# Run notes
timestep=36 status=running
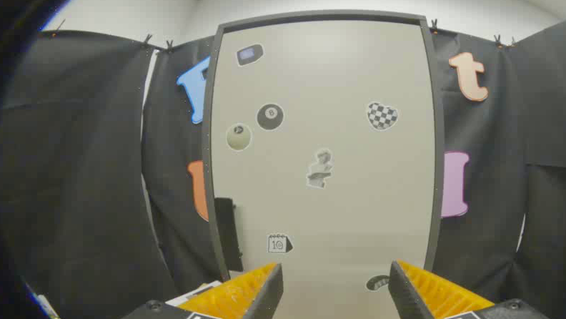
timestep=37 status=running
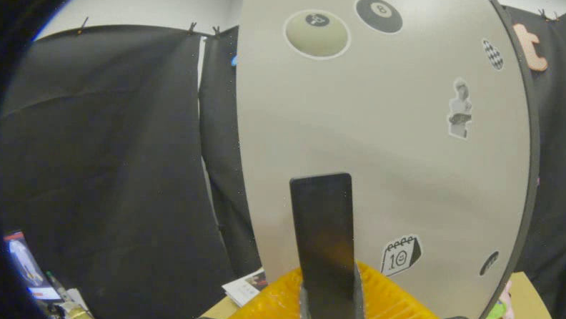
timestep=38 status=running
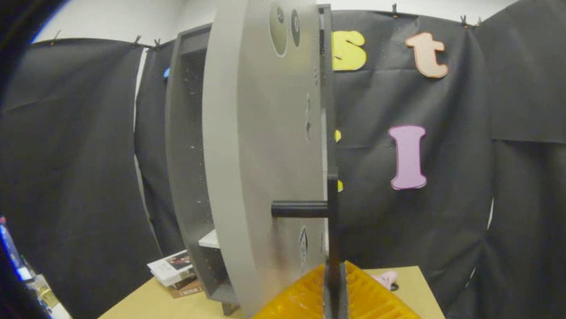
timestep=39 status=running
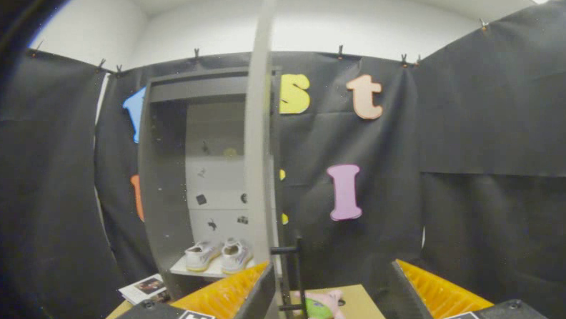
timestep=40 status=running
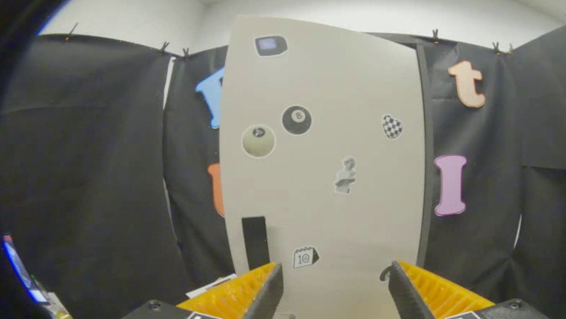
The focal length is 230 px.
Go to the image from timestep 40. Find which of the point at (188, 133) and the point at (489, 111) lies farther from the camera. point at (188, 133)
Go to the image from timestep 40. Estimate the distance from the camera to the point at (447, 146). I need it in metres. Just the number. 0.813
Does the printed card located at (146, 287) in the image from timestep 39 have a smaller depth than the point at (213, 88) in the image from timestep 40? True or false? true
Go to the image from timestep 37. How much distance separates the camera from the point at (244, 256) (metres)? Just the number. 1.155
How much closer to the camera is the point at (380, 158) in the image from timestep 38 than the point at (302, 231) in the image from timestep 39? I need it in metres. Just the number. 0.165
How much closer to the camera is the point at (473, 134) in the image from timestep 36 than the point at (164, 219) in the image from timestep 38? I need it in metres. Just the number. 0.580
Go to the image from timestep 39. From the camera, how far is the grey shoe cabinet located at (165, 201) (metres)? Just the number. 0.663
